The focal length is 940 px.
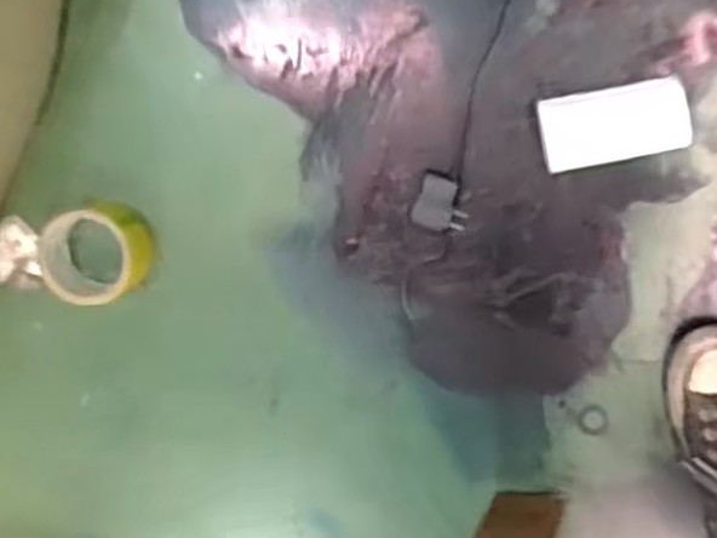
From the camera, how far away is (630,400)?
3.006 ft

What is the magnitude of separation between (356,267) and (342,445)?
194 mm

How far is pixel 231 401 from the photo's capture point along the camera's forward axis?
40.09 inches

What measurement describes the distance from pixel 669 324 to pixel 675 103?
8.65 inches

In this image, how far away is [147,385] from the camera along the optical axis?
40.26 inches

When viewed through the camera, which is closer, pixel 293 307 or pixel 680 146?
pixel 680 146

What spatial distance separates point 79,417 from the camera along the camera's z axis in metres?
1.025

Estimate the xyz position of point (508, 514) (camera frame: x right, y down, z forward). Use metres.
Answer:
(0.145, 0.235, 0.907)

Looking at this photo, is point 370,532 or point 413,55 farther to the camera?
point 370,532

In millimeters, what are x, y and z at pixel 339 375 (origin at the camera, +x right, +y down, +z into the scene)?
(-18, 109, 986)

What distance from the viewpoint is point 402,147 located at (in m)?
0.891

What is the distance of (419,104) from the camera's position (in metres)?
0.878

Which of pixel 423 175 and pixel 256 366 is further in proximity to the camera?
pixel 256 366

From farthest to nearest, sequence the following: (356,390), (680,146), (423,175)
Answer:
1. (356,390)
2. (423,175)
3. (680,146)

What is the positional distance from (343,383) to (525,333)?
20.2 centimetres

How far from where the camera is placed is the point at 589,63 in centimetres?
84.8

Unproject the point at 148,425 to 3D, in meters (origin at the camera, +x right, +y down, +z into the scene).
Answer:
(-0.221, 0.166, 1.035)

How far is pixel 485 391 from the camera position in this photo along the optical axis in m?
0.934

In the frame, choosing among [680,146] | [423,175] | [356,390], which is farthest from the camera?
[356,390]

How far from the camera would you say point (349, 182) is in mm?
912

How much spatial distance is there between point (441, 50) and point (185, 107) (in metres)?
0.256

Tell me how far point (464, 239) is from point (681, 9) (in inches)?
11.59

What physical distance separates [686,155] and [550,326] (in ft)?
0.685
